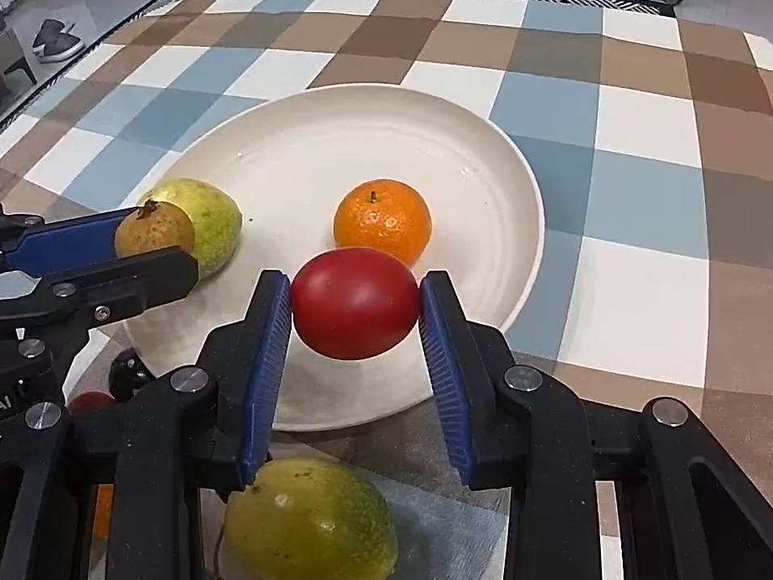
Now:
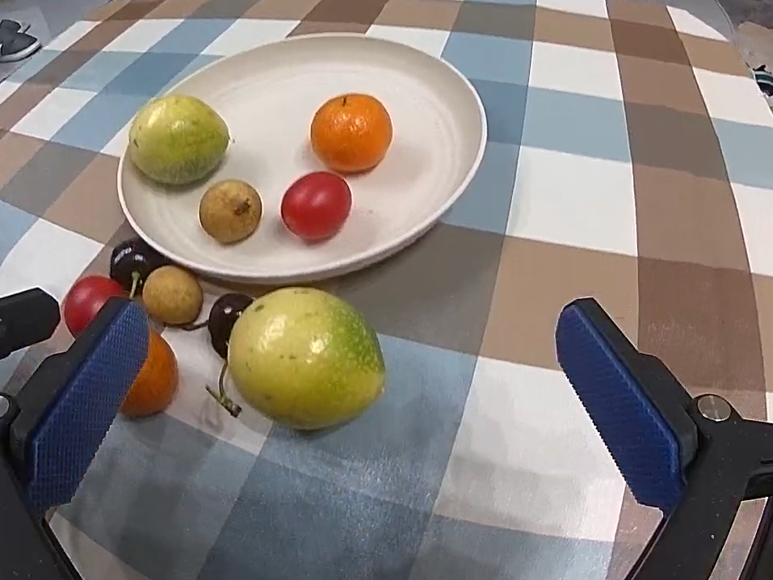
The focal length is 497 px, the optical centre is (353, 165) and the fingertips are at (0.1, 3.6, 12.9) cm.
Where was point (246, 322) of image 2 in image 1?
[240, 504]
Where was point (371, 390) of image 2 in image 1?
out of view
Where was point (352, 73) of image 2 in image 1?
[389, 132]
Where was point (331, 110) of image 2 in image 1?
[357, 206]
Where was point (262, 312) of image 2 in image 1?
[257, 494]
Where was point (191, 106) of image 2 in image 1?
[198, 195]
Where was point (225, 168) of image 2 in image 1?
[240, 254]
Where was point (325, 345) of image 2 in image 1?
[326, 538]
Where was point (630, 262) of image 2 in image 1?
[694, 396]
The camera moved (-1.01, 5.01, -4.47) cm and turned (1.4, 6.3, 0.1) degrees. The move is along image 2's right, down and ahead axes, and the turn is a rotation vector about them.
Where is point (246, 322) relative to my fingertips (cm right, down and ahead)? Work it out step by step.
Match in image 1: (240, 504)
Lens distortion: too large to triangulate
Estimated depth ≈ 15.7 cm
Right of the camera ≈ -3.6 cm
Down from the camera ≈ 5.2 cm
From the fingertips = (right, down, depth) - fingertips = (-3.6, 5.2, 15.7) - (0.1, 3.6, 12.9) = (-3.7, 1.6, 2.8) cm
Is that point where the fingertips would close? no
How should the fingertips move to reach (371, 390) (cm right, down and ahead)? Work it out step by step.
Match in image 1: out of view, so can't triangulate
Estimated depth ≈ 15.3 cm
Right of the camera ≈ 0.6 cm
Down from the camera ≈ 7.5 cm
From the fingertips = (right, down, depth) - fingertips = (0.6, 7.5, 15.3) - (0.1, 3.6, 12.9) = (0.5, 3.9, 2.4) cm
Is that point where the fingertips would close? no
